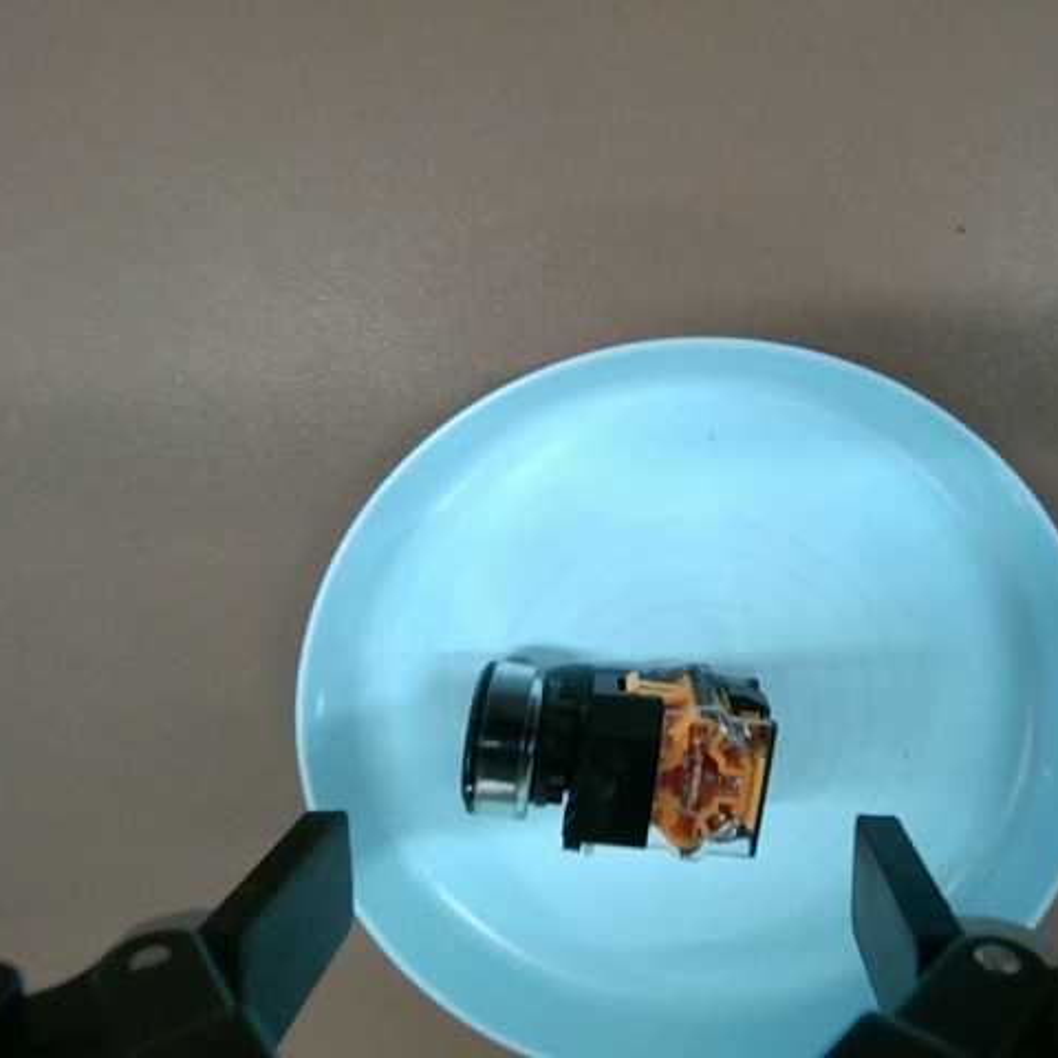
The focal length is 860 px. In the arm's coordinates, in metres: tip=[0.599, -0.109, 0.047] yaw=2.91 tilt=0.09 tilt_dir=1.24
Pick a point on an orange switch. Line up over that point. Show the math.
Orange switch: pixel (649, 761)
Going straight down, the gripper lands at: (608, 806)
Offset right in the image ≈ 0.009 m
Offset up in the image ≈ 0.010 m
Image right, in the arm's axes = (cos(yaw), sin(yaw)) = (cos(2.91), sin(2.91)) = (-0.973, 0.230)
Image up, in the arm's axes = (-sin(yaw), cos(yaw)) = (-0.230, -0.973)
Move = offset right × image right + offset up × image up = 0.009 × (-0.973, 0.230) + 0.010 × (-0.230, -0.973) = (-0.011, -0.008) m
New position = tip + move = (0.599, -0.109) + (-0.011, -0.008) = (0.588, -0.117) m
Length of the move = √((-0.011)² + (-0.008)²) = 0.014 m
Lined up to begin with (within 0.02 m)? 0.014 < 0.02, so yes
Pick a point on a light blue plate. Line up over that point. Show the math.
Light blue plate: pixel (825, 441)
Going straight down, the gripper lands at: (608, 806)
Offset right in the image ≈ 0.050 m
Offset up in the image ≈ 0.077 m
Image right, in the arm's axes = (cos(yaw), sin(yaw)) = (cos(2.91), sin(2.91)) = (-0.973, 0.230)
Image up, in the arm's axes = (-sin(yaw), cos(yaw)) = (-0.230, -0.973)
Move = offset right × image right + offset up × image up = 0.050 × (-0.973, 0.230) + 0.077 × (-0.230, -0.973) = (-0.066, -0.063) m
New position = tip + move = (0.599, -0.109) + (-0.066, -0.063) = (0.533, -0.172) m
Length of the move = √((-0.066)² + (-0.063)²) = 0.091 m
Lined up to begin with (within 0.02 m)? 0.091 ≥ 0.02, so no
